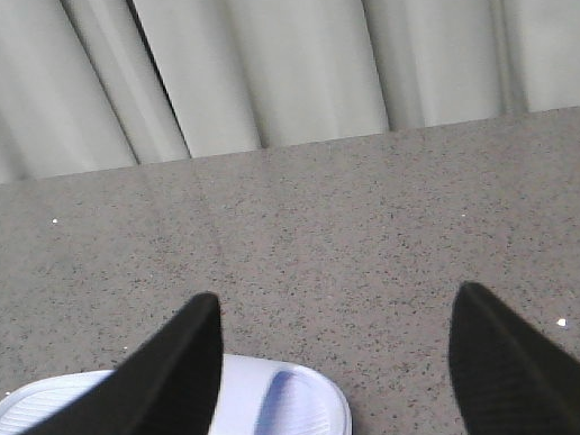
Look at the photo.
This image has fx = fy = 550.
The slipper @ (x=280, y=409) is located 24.9 cm from the end effector's fingertips.
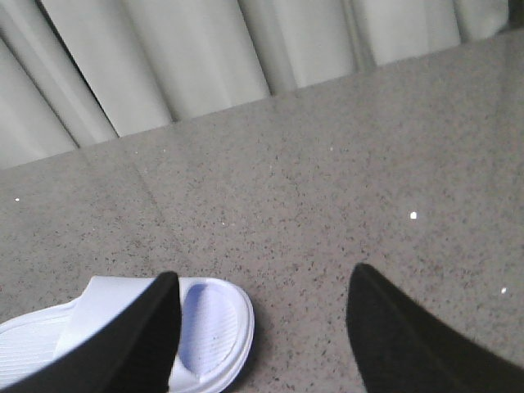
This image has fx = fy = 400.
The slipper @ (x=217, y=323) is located 19.2 cm from the end effector's fingertips.
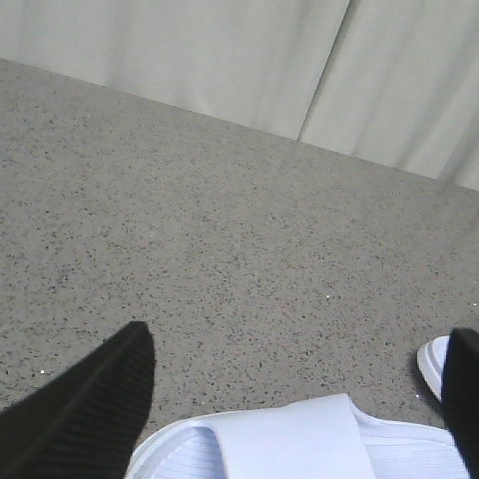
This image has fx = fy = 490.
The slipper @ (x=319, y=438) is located 17.0 cm from the end effector's fingertips.
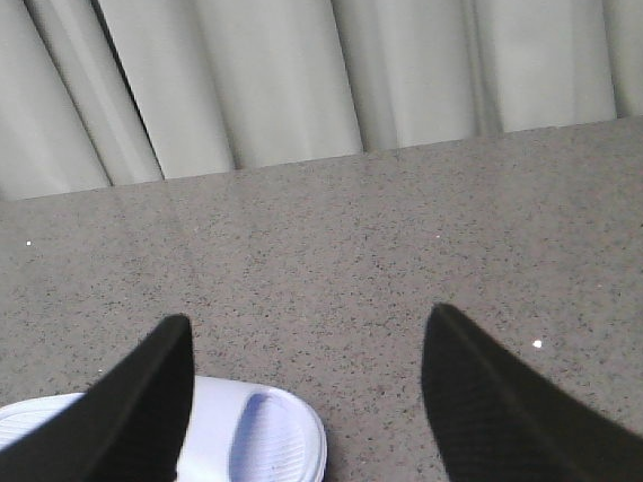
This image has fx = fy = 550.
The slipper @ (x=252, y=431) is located 24.8 cm from the end effector's fingertips.
